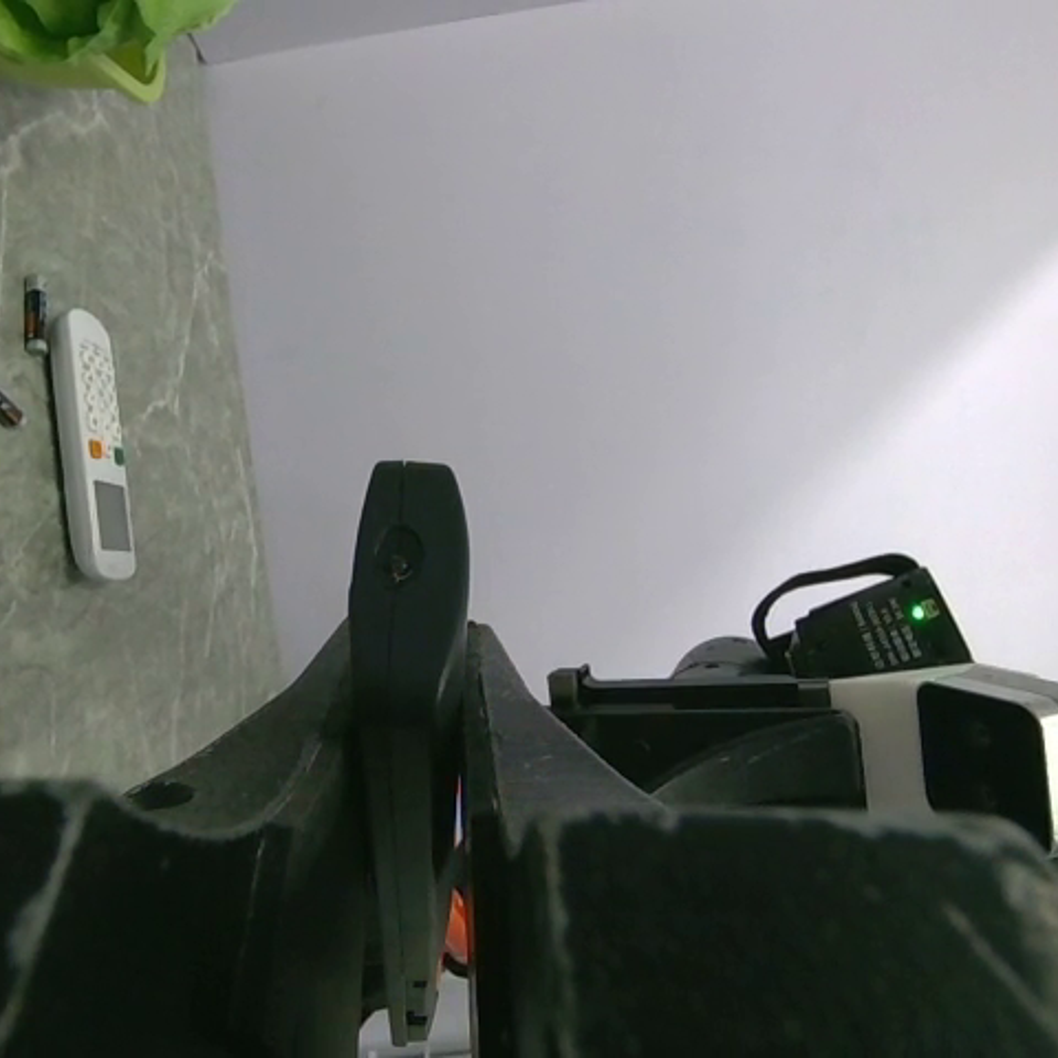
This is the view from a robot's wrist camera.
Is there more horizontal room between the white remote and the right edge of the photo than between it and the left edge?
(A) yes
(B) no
A
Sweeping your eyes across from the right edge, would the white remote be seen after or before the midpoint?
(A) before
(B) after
B
